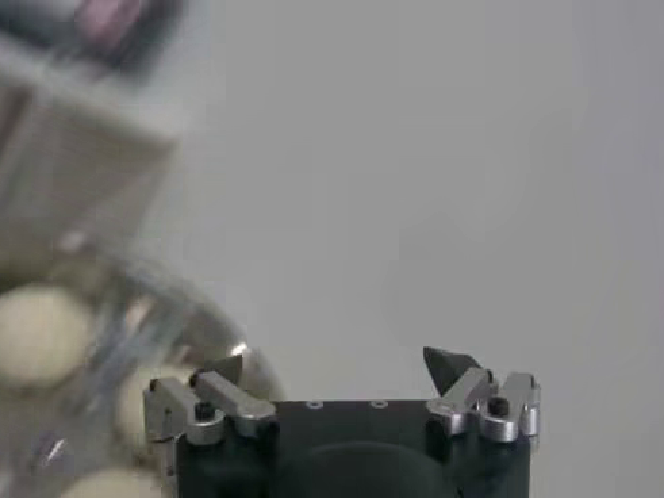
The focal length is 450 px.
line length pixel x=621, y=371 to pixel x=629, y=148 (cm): 19.5
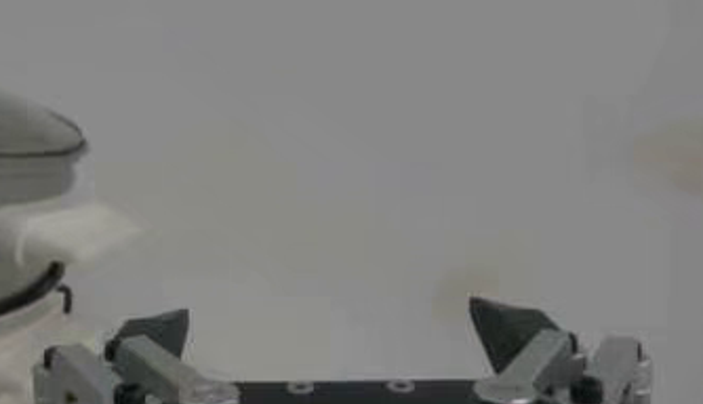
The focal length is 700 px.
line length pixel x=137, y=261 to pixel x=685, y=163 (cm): 50.4
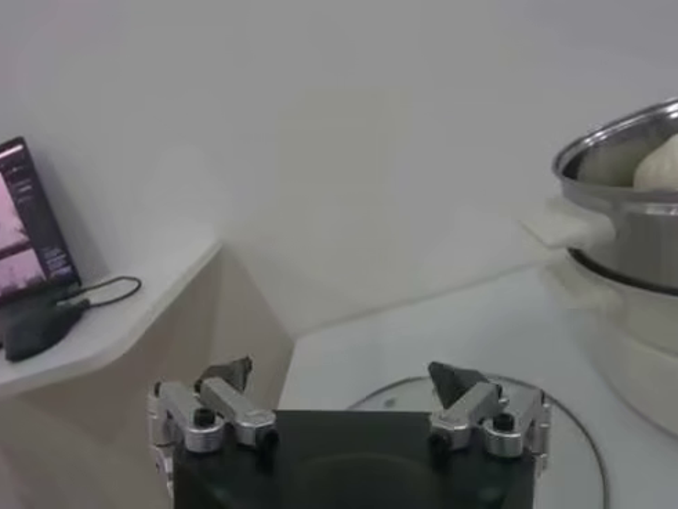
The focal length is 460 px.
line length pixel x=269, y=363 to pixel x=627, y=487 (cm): 55.8
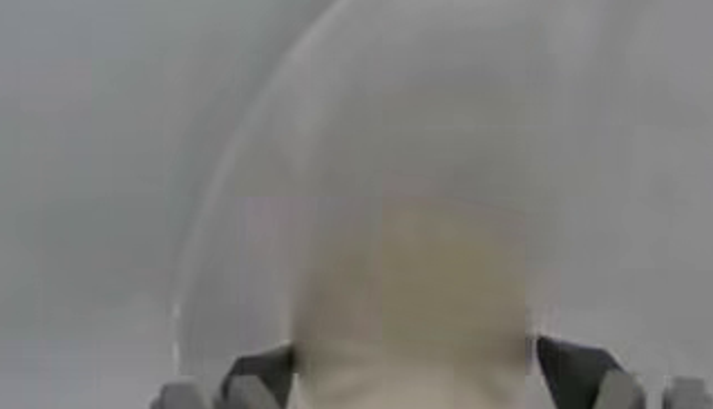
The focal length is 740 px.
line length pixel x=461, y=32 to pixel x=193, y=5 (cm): 9.0
